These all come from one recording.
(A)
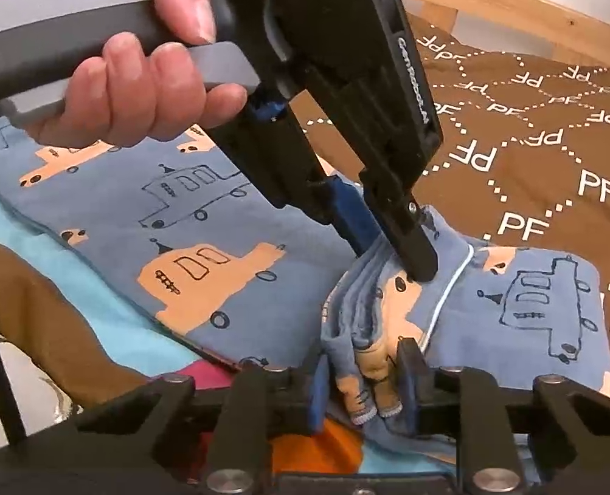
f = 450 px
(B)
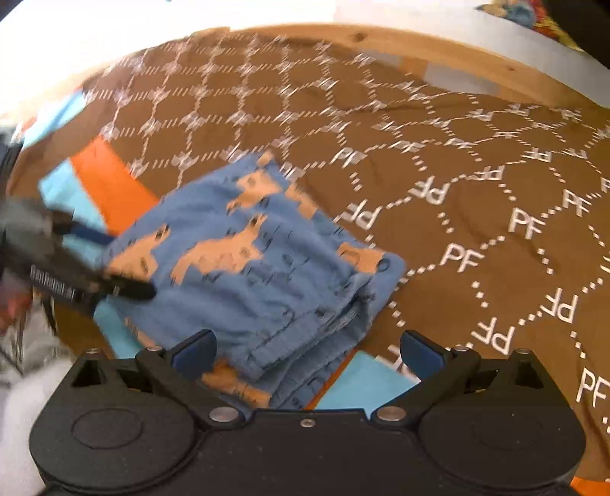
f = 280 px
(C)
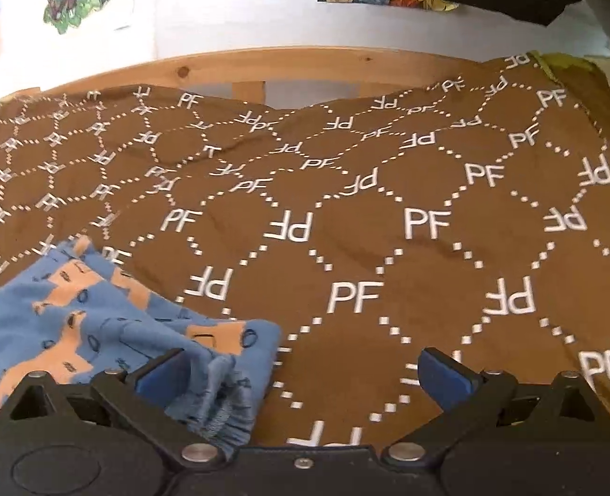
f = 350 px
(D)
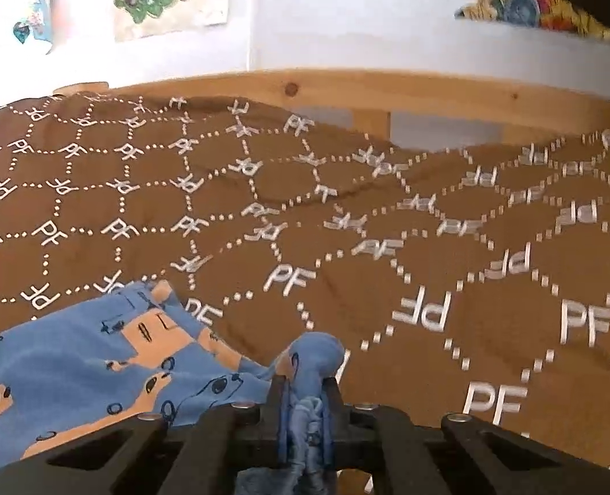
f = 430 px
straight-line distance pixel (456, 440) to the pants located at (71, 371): 17.9 cm
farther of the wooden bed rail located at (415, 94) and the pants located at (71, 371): the wooden bed rail
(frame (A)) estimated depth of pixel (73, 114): 12.3 cm
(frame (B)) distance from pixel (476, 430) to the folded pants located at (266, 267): 17.4 cm
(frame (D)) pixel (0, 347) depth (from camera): 17.4 cm
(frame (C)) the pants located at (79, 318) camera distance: 17.5 cm
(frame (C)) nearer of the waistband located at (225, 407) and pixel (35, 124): the waistband located at (225, 407)
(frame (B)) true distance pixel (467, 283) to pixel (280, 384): 16.0 cm
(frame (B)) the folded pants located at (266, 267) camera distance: 20.2 cm
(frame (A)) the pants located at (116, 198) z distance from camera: 25.5 cm
